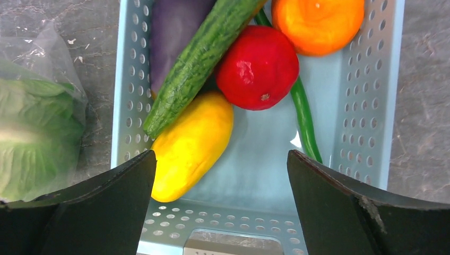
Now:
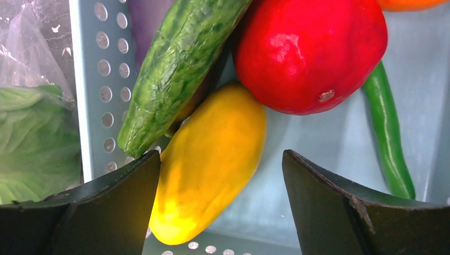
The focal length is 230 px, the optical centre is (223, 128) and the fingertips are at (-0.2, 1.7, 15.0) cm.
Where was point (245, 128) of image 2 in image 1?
[221, 118]
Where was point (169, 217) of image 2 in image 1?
[168, 175]
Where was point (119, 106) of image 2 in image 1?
[136, 97]
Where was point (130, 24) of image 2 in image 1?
[149, 45]
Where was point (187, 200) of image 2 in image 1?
[184, 162]
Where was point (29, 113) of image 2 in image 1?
[54, 100]
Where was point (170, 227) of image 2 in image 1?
[166, 185]
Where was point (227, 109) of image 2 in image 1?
[210, 105]
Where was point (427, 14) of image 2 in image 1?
[326, 60]
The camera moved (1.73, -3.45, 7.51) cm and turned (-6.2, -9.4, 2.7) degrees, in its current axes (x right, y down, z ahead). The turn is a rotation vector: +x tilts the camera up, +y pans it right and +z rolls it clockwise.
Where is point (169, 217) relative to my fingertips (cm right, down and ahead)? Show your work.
Match in image 1: (168, 175)
Lens distortion: small
Corrected for the turn = (168, 175) rotated by (6.2, 9.4, -2.7) degrees = (209, 150)
Shift in y = 150 - 217 = -67 px
Pixels from centre = 150 - 128 = 22 px
Depth = (focal length * move down - pixels from centre * move ahead) / shift = (230 * (-3.45) - 22 * 7.51) / (-67) = (-793.5 - 165.22) / (-67) = -958.72 / (-67) = 14.3 cm
Right of the camera = (x - centre x) * depth / focal length = (169 - 223) * 14.3 / 230 = -3.4 cm
Down from the camera = (y - centre y) * depth / focal length = (217 - 128) * 14.3 / 230 = 5.5 cm
Offset = (right, down, depth) - fingertips = (-3.4, 5.5, 14.3) - (-0.2, 1.7, 15.0) = (-3.2, 3.8, -0.7) cm
Would the fingertips close on that exact spot? no
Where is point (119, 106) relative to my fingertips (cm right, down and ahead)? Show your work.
Match in image 1: (136, 97)
Lens distortion: small
Corrected for the turn = (136, 97) rotated by (6.2, 9.4, -2.7) degrees = (174, 76)
Shift in x = 174 - 119 = 55 px
Pixels from centre = 174 - 223 = -49 px
Depth = (focal length * move right - pixels from centre * move ahead) / shift = (230 * 1.73 - (-49) * 7.51) / 55 = (397.9 - (-367.99)) / 55 = 765.89 / 55 = 13.9 cm
Right of the camera = (x - centre x) * depth / focal length = (119 - 223) * 13.9 / 230 = -6.3 cm
Down from the camera = (y - centre y) * depth / focal length = (106 - 128) * 13.9 / 230 = -1.3 cm
Offset = (right, down, depth) - fingertips = (-6.3, -1.3, 13.9) - (-0.2, 1.7, 15.0) = (-6.1, -3.0, -1.1) cm
Would the fingertips close on that exact spot? no
